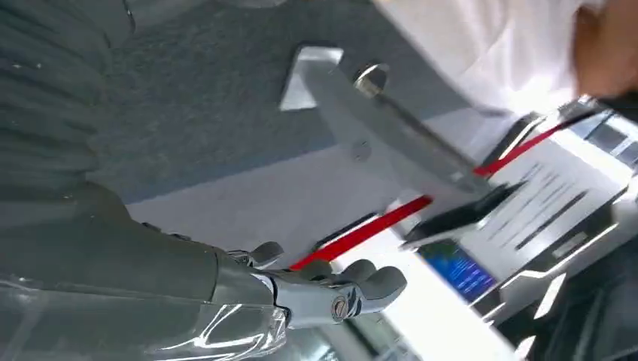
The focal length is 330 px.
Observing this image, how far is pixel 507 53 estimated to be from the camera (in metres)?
0.476

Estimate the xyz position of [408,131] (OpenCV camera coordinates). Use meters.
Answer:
(0.358, -0.202, 1.296)

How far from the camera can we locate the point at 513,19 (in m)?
0.456

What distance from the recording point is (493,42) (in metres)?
0.470

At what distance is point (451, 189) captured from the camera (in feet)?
3.832

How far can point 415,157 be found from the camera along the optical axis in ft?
4.046

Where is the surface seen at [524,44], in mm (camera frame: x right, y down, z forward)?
(301, -202, 471)

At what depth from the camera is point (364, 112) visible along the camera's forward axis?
133.7cm

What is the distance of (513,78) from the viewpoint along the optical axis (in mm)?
494

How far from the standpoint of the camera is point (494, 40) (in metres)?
0.469

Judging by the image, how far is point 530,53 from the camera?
0.476 metres
